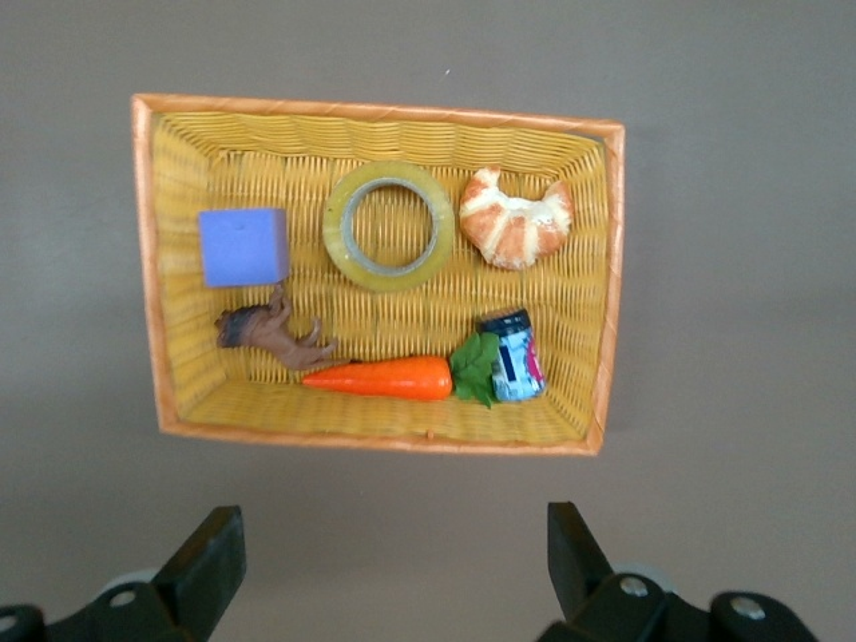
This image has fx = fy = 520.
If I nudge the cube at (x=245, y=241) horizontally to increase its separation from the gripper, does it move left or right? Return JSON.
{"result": "left"}
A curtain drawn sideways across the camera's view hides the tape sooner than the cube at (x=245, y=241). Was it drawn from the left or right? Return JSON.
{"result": "right"}
